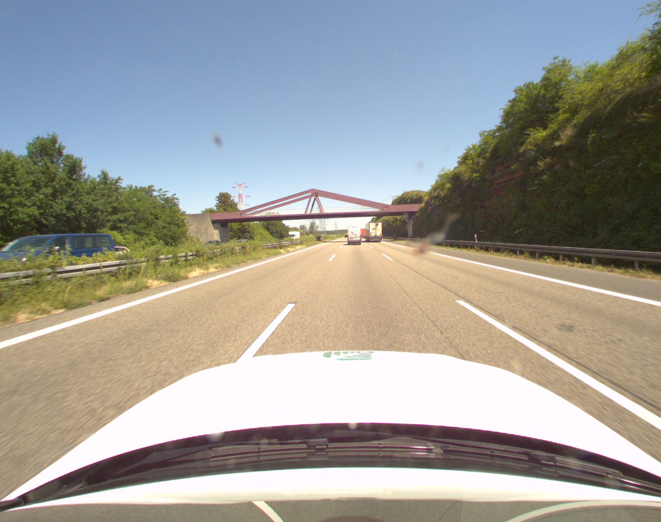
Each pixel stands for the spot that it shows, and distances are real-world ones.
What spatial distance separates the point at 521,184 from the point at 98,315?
26.9 metres

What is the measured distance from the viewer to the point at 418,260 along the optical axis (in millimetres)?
17834

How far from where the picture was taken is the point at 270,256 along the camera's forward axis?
24.2 meters

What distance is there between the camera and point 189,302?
7767 millimetres

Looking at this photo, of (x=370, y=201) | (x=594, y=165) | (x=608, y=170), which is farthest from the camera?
(x=370, y=201)

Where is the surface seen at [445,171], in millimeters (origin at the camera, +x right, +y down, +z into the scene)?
(17706, -13550, 46457)

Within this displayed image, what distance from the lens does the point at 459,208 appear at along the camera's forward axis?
37.5m

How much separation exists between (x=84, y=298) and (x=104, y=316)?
2.28 metres

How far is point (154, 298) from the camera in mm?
8337

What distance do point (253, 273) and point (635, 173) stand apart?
58.4 ft

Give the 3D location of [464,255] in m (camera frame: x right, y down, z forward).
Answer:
(8.90, -0.39, 20.35)

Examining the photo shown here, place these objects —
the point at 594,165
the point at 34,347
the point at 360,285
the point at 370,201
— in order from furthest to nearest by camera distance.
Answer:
the point at 370,201 → the point at 594,165 → the point at 360,285 → the point at 34,347

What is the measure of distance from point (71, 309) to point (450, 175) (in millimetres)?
40709

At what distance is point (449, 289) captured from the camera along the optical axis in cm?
836

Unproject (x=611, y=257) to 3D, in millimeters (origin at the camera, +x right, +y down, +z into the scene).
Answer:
(12568, -145, 13470)

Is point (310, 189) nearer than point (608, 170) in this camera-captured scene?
No

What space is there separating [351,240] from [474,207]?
18082 mm

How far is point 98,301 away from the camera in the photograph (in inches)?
321

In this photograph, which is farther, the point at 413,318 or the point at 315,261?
the point at 315,261

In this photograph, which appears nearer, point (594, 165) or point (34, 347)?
point (34, 347)

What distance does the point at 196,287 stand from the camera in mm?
9875

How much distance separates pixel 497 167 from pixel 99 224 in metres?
45.2

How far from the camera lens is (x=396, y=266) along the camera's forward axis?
1488 cm
